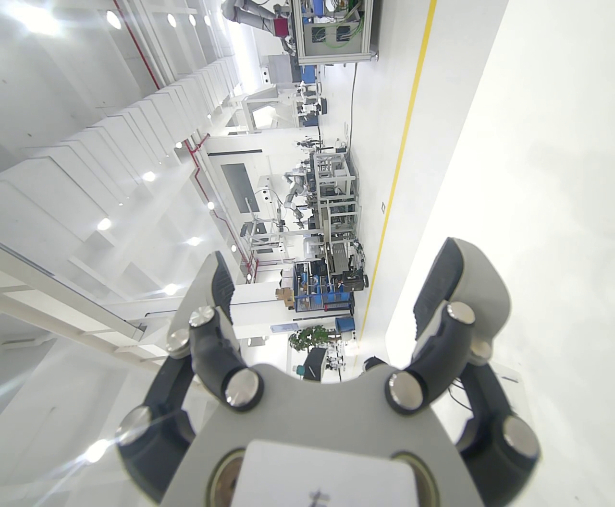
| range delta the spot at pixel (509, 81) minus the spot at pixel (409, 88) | -160 centimeters |
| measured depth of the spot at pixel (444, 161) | 146 centimeters |
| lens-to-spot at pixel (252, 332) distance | 603 centimeters |
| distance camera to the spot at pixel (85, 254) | 314 centimeters |
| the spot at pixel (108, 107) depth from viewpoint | 322 centimeters |
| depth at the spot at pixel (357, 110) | 367 centimeters |
